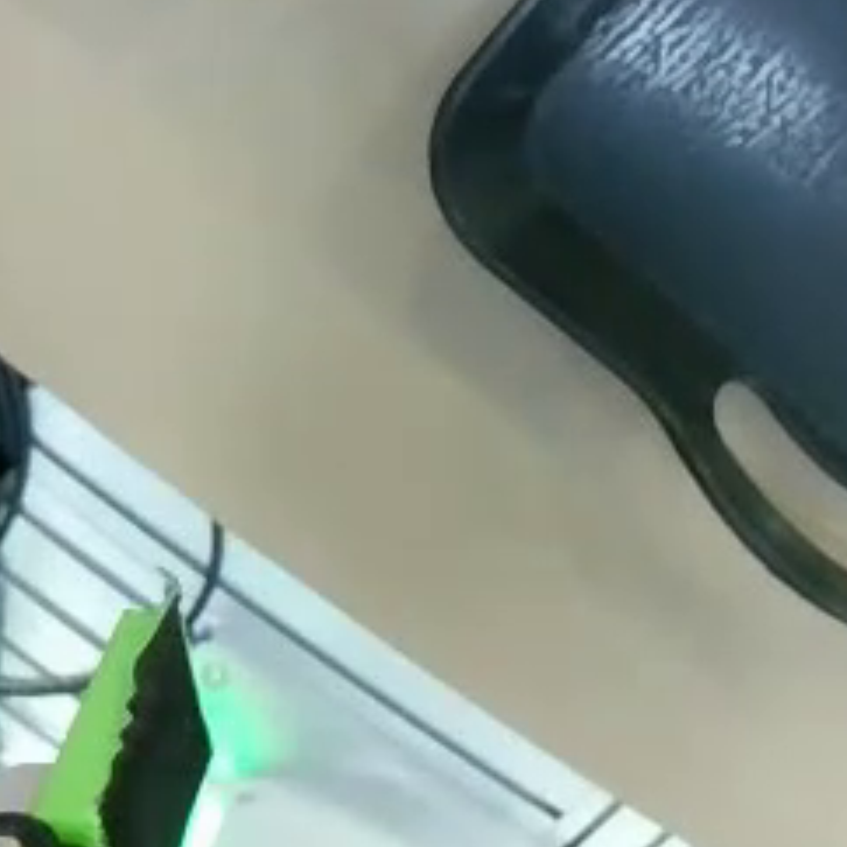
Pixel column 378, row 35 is 0 cm above the work surface.
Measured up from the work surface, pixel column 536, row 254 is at 2 cm.
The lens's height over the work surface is 32 cm.
